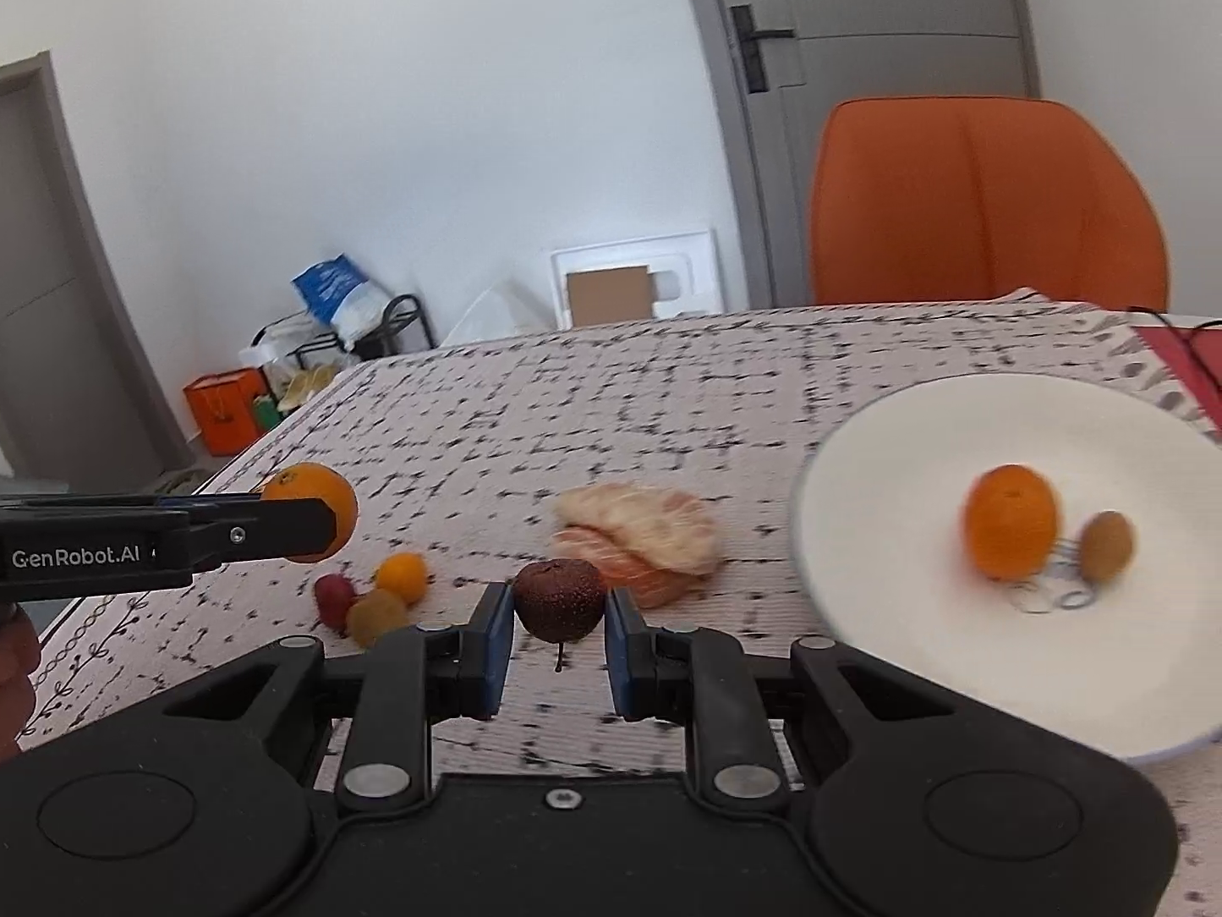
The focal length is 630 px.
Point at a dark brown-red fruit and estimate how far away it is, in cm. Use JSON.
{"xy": [559, 599], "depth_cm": 12.8}
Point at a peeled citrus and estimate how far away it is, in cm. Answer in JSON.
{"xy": [635, 536], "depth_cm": 24.3}
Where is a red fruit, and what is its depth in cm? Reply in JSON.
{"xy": [334, 599], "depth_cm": 26.0}
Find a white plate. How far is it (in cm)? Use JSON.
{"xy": [926, 429], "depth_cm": 24.6}
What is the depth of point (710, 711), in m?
0.072
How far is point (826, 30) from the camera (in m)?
1.200
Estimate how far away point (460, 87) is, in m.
1.564
